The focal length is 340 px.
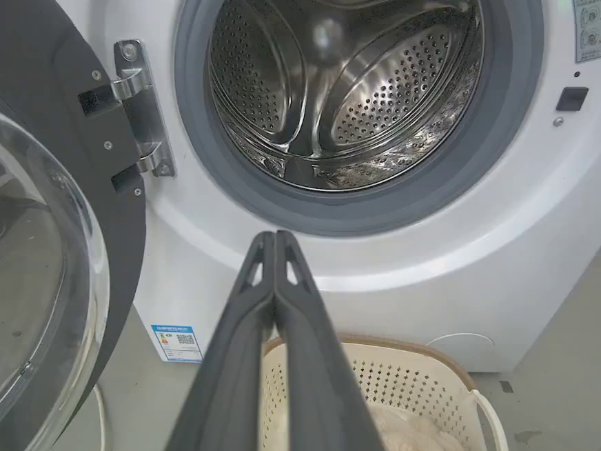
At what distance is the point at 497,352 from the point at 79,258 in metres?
0.59

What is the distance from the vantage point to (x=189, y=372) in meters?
0.61

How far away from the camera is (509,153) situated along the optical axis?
0.36 meters

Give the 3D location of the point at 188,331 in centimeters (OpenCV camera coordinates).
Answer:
(-18.3, 17.1, 53.4)

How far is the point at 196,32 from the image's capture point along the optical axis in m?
0.29

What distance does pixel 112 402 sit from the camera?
56.7 cm

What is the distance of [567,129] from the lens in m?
0.34

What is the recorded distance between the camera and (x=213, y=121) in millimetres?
351

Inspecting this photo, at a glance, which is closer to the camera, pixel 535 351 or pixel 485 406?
pixel 485 406

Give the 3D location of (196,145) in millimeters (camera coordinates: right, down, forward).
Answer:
(-114, -86, 354)

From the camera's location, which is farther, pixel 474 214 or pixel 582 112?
pixel 474 214

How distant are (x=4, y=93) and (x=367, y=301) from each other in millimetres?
436

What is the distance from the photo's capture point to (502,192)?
1.257 ft

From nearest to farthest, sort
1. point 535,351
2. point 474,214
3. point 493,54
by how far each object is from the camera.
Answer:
point 493,54 < point 474,214 < point 535,351

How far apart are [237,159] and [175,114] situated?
0.09 meters

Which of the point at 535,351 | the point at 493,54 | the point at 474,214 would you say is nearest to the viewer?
the point at 493,54

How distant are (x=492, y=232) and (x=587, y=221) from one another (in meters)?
0.10

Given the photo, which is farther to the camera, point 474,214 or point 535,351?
point 535,351

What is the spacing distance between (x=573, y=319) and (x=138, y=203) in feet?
2.71

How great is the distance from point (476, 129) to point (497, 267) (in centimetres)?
17.4

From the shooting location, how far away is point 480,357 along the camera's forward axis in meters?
0.55

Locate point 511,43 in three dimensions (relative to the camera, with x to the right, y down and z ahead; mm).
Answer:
(180, -156, 291)

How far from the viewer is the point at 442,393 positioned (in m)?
0.49
